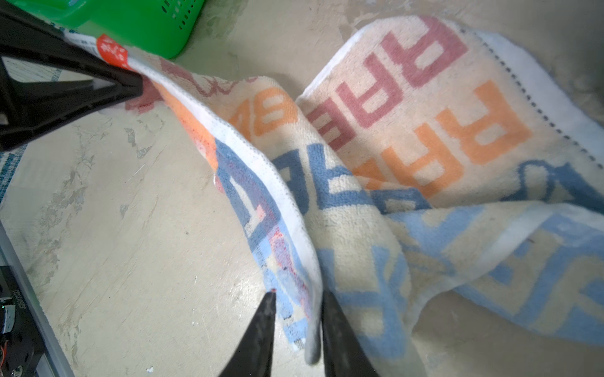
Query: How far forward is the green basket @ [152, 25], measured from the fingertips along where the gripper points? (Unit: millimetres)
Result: 220 millimetres ahead.
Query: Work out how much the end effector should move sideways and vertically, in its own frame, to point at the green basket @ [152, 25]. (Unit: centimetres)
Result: It's 15.6 centimetres left and 13.0 centimetres up in the gripper's frame.
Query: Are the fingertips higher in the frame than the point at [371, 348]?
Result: Yes.
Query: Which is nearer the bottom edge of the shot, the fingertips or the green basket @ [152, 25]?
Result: The fingertips are nearer the bottom of the shot than the green basket @ [152, 25].
